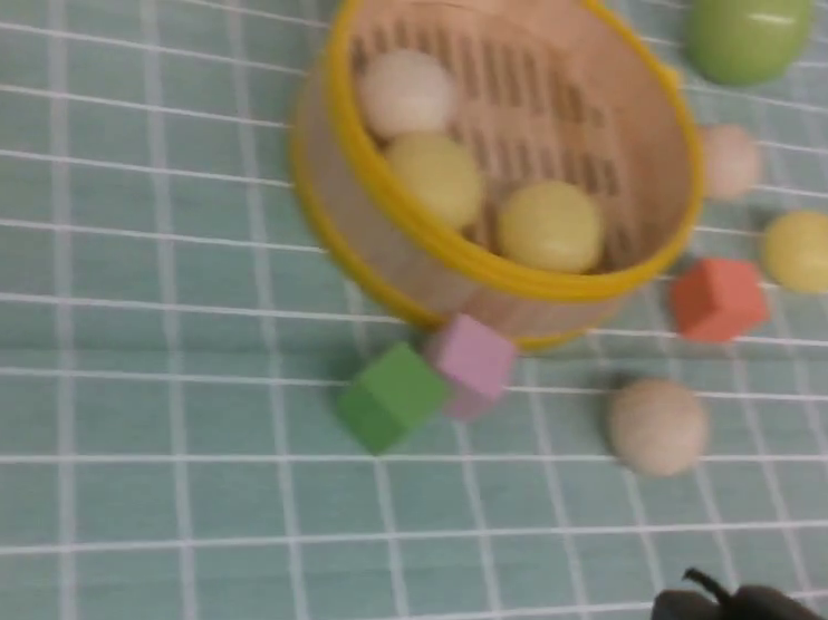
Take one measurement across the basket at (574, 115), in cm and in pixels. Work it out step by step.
True size ≈ 22.3 cm
Edge pixels: (294, 175), (701, 175)
Size in the image = 701 - 294 = 407 px
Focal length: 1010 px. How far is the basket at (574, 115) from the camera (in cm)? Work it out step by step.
Depth = focal length × true size / size in the image = 1010 × 22.3 / 407 = 55.3 cm
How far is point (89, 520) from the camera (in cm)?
41.8
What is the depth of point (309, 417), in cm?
47.7
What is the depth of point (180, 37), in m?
0.546
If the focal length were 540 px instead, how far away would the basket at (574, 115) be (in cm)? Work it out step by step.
Depth = focal length × true size / size in the image = 540 × 22.3 / 407 = 29.6 cm
